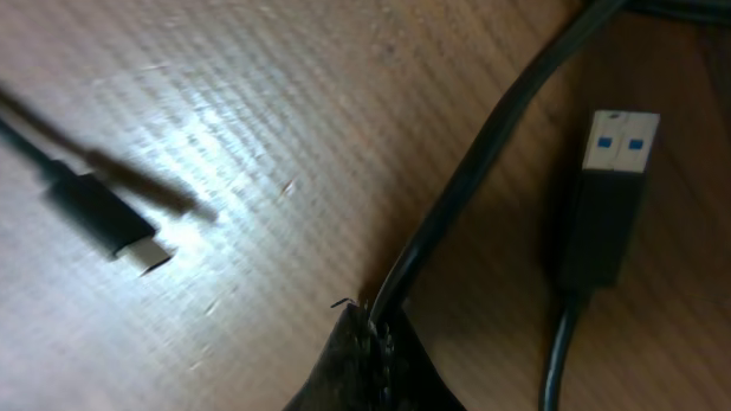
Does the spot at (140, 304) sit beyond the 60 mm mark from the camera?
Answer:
Yes
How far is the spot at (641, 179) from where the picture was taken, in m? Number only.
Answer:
0.082
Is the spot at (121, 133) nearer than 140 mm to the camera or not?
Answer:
Yes
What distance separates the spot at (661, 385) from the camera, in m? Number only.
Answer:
0.104
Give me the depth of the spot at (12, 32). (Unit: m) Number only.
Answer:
0.081
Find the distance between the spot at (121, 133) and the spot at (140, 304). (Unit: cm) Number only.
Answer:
4.5
